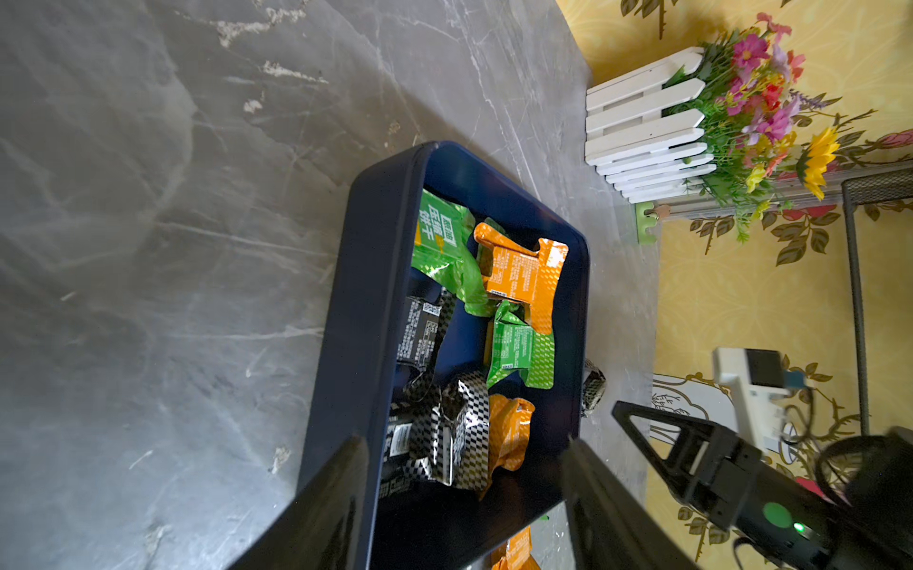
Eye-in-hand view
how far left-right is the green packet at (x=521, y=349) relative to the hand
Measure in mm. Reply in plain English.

Just about 50 mm to the right.

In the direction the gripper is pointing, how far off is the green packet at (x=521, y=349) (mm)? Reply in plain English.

I'd say 141 mm.

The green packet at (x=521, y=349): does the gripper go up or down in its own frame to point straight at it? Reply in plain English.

It's down in the gripper's frame.

